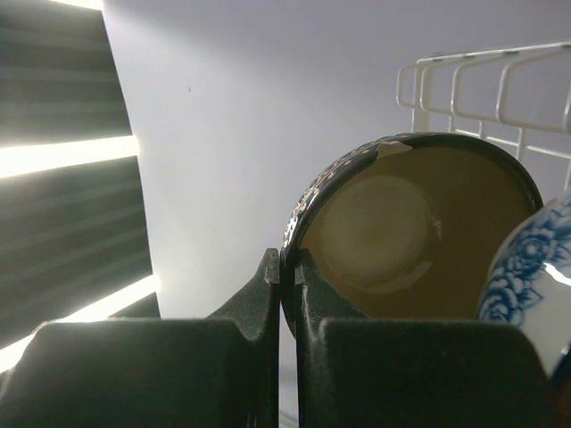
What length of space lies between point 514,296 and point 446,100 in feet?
1.435

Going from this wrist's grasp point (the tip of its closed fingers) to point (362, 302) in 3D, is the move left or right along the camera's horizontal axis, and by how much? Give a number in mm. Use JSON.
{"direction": "right", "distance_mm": 37}

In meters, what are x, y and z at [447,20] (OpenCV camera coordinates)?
(0.193, -0.246, 0.429)

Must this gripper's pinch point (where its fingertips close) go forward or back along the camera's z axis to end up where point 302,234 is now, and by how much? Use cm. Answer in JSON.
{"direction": "back", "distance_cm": 2.0}

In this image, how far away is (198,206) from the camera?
782 mm

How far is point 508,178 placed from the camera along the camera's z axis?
0.155m

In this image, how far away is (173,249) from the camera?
0.882 meters

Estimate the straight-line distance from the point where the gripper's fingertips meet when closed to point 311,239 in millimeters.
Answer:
16

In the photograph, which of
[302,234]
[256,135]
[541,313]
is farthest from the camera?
[256,135]

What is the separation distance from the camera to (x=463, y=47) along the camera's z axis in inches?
16.84

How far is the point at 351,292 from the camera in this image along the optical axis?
17.7 centimetres

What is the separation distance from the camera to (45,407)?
1.18 inches

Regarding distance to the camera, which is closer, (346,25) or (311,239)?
(311,239)

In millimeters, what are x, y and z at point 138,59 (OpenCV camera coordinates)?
(-328, -342, 744)

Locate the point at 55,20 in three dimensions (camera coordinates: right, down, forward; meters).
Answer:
(-0.986, -0.832, 1.448)

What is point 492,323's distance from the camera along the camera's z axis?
1.36 inches

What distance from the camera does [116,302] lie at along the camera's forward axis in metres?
1.899

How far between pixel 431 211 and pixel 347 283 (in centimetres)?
5.6

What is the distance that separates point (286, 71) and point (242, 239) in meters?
0.343

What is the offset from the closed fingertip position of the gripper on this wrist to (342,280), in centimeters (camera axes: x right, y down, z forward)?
(2.7, 1.5, 2.6)

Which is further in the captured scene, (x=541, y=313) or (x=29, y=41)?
(x=29, y=41)

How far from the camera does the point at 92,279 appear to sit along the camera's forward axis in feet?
5.849

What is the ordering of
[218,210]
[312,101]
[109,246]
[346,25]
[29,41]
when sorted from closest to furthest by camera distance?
[346,25] < [312,101] < [218,210] < [29,41] < [109,246]

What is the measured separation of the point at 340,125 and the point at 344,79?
0.067 meters

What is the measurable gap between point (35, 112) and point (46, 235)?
52.0 cm

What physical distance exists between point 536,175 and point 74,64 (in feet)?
5.915
